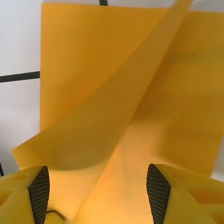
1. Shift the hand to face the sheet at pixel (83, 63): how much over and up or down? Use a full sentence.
To line the gripper up with the sheet at pixel (83, 63), it should move 0.3 inches left and 1.6 inches up.
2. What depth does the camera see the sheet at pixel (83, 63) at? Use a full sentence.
Looking through the camera, the sheet at pixel (83, 63) is about 4.2 inches away.
